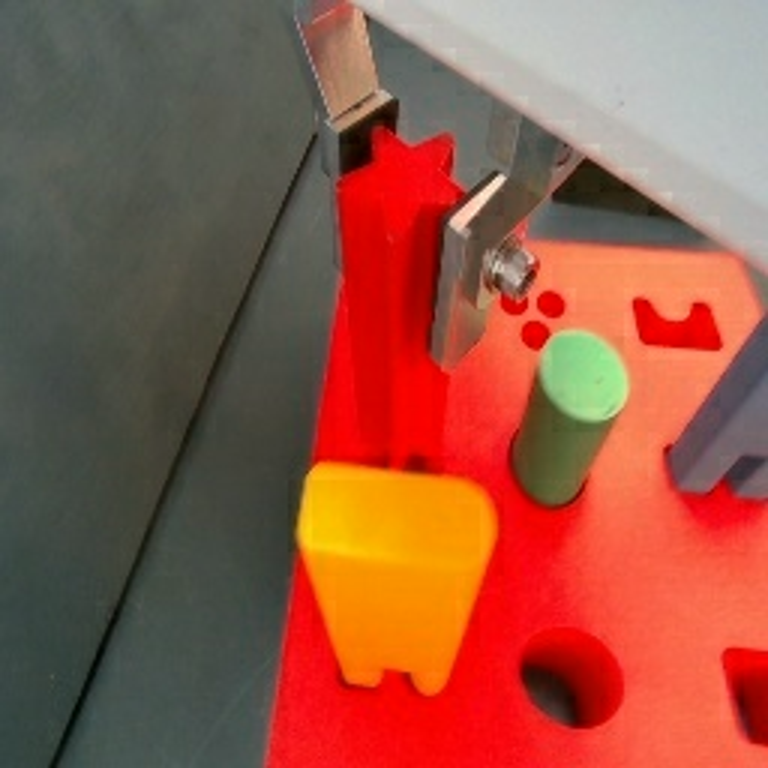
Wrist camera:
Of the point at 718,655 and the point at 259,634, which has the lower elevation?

The point at 259,634.

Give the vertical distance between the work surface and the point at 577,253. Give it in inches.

About 2.0 inches.

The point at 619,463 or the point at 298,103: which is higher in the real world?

The point at 619,463.

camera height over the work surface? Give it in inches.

About 9.4 inches.

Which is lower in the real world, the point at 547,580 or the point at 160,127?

The point at 547,580.

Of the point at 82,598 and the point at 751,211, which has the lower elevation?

The point at 82,598.

